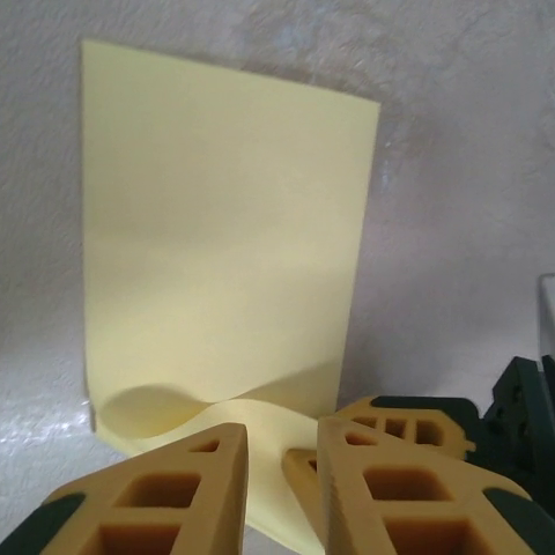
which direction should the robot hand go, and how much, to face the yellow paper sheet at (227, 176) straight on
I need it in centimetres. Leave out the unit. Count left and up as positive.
1.5, 4.0

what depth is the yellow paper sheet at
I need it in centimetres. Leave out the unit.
13.2

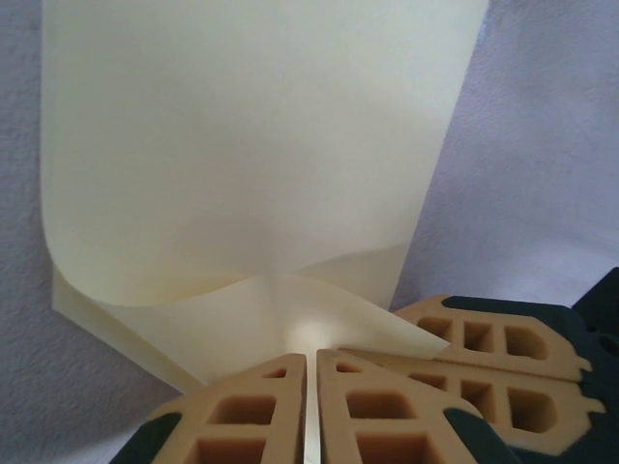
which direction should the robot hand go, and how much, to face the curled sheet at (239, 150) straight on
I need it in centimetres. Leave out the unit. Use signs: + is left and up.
1.4, 5.3

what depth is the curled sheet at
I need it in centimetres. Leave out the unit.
7.7

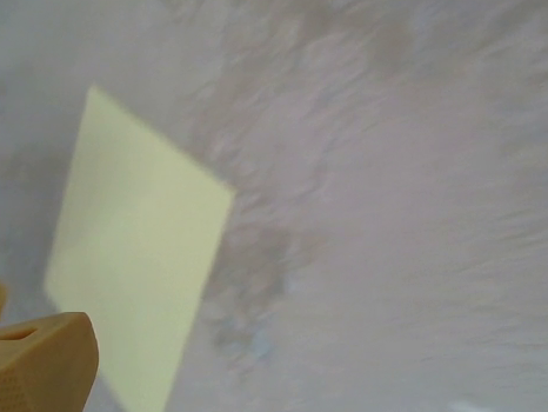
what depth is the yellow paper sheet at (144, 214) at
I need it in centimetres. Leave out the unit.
32.7

